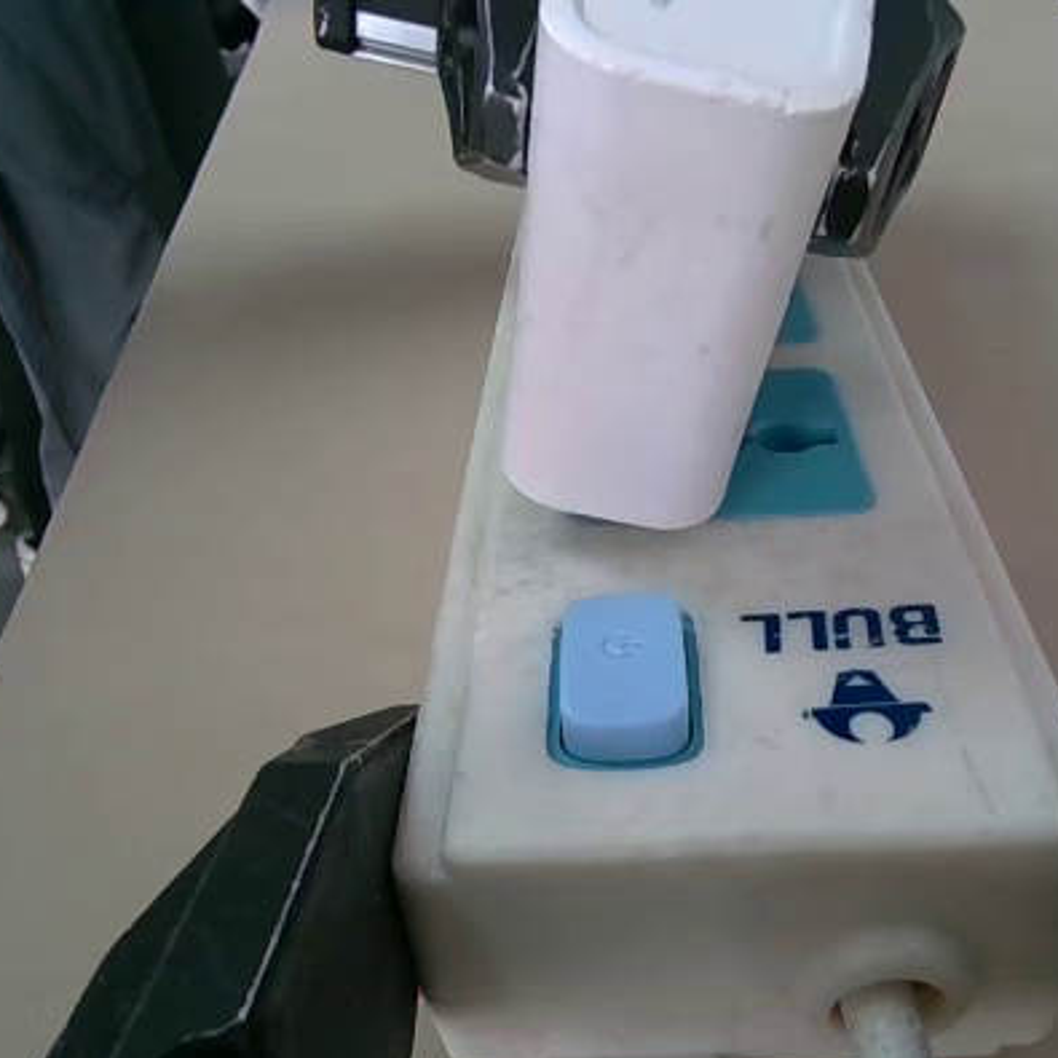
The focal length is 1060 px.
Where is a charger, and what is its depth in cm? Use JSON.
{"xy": [668, 269], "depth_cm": 8.7}
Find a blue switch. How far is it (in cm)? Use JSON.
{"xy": [620, 678], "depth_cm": 8.8}
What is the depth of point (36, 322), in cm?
83.9
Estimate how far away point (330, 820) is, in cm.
7.4
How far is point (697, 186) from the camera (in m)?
0.083
